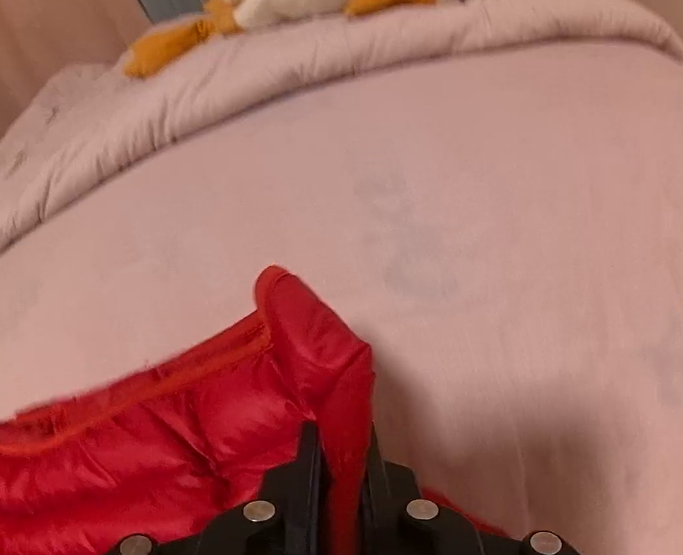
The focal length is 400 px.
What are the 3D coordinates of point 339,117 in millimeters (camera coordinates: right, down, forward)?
(-1, -173, 411)

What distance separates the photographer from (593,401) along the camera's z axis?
0.165m

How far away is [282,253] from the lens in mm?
297

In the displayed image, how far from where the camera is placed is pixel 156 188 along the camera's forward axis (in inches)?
17.51

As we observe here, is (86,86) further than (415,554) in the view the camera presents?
Yes

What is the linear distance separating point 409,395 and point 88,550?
19.5 centimetres

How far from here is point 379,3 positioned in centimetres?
45.9

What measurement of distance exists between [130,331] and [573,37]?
2.071 feet

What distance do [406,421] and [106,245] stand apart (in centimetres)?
38.2

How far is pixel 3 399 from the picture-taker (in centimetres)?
30.5

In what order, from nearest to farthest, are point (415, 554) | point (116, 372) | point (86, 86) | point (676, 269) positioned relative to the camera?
point (415, 554) → point (676, 269) → point (116, 372) → point (86, 86)

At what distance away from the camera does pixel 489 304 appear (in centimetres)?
21.9

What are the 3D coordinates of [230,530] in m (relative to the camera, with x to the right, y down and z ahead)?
(-0.022, 0.048, 0.065)

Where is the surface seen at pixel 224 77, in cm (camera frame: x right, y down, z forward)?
(-15.3, -27.1, 47.6)

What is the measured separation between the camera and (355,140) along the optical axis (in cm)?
37.1

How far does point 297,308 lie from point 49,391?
293mm

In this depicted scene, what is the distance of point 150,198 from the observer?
0.432 m

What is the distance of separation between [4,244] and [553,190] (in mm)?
817

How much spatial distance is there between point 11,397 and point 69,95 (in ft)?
3.414

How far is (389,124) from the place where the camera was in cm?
37.3

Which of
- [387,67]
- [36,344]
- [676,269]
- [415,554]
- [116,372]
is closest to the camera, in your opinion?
[415,554]

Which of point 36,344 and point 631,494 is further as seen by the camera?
point 36,344

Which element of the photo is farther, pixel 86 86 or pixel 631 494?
pixel 86 86
